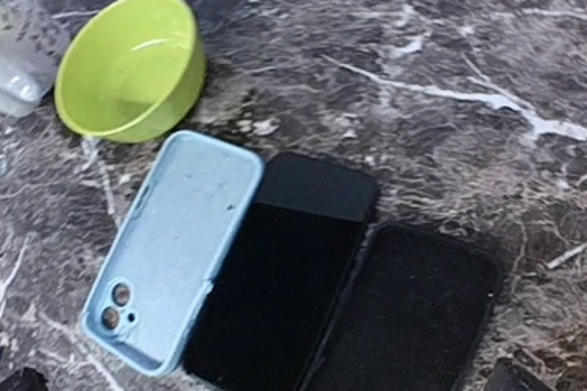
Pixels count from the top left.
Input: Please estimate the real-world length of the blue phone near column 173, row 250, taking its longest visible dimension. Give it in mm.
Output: About 153 mm, I think.
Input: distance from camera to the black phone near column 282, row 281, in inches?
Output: The depth is 11.4 in.
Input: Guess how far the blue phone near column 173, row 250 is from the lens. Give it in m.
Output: Around 0.326 m.
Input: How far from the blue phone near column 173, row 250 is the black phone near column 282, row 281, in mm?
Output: I'd say 77 mm.
